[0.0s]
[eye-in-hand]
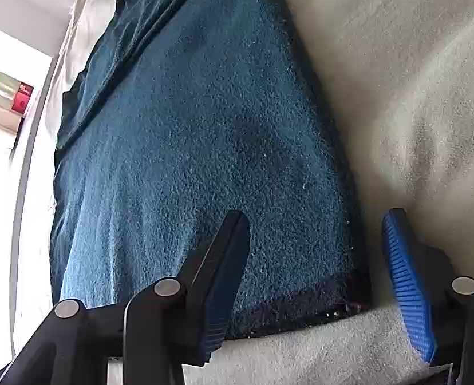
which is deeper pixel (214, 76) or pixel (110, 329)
pixel (214, 76)
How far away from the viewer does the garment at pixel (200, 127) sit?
approx. 0.245 meters
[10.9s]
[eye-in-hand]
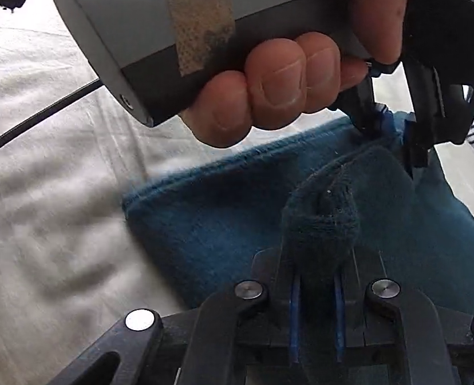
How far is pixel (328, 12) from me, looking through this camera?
approx. 0.109 meters
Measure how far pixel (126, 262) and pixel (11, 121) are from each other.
approx. 0.106 meters
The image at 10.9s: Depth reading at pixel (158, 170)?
approx. 0.220 meters
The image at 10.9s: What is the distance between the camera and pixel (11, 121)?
approx. 0.178 meters
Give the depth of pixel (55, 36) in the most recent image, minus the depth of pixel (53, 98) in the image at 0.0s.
-0.612 meters
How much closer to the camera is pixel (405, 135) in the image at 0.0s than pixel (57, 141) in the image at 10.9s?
0.064 meters
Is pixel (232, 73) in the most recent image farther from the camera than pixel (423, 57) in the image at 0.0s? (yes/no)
no
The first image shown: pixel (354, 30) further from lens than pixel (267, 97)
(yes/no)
no
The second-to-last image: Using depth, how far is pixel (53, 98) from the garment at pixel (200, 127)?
approx. 0.784 meters
